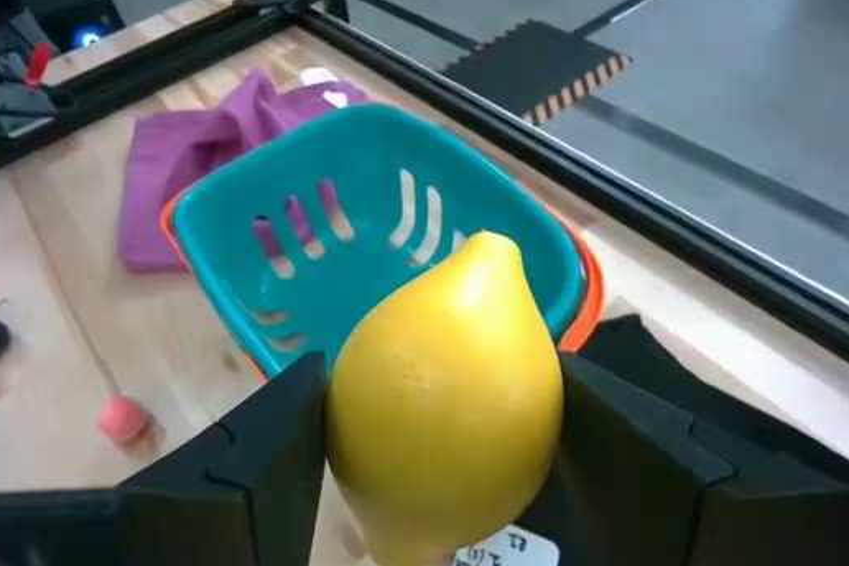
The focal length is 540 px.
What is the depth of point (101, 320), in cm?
39.9
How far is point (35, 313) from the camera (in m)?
0.411
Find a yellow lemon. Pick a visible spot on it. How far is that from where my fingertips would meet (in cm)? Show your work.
Where the fingertips would meet: pixel (452, 376), depth ~ 10.9 cm
Yellow lemon: pixel (445, 398), depth ~ 8.4 cm
Ahead = object depth - fingertip depth = 8.4 - 10.9 = -2.5 cm
Right of the fingertips ~ -0.4 cm
Down from the fingertips ~ -0.1 cm
Distance = sqrt(ahead**2 + right**2 + down**2) = sqrt((-2.5)**2 + (-0.4)**2 + (-0.1)**2) = 2.5 cm
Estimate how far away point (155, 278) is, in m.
0.418
